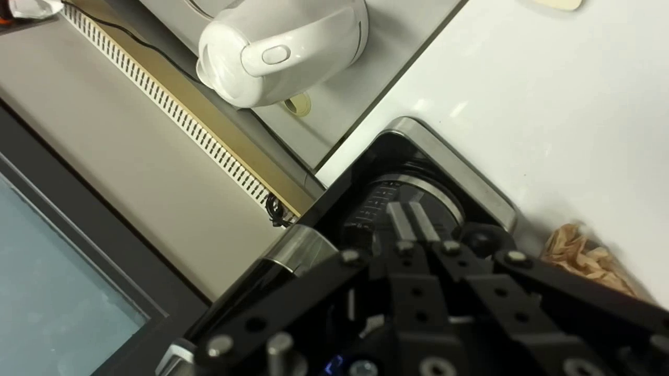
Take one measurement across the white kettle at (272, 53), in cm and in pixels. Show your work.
Actual span ≈ 23.7 cm
Endpoints: (198, 53), (360, 53)
Span in the image = 360 − 198 = 162 px
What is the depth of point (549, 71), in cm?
36.1
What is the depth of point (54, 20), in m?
0.784
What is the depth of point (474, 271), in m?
0.114
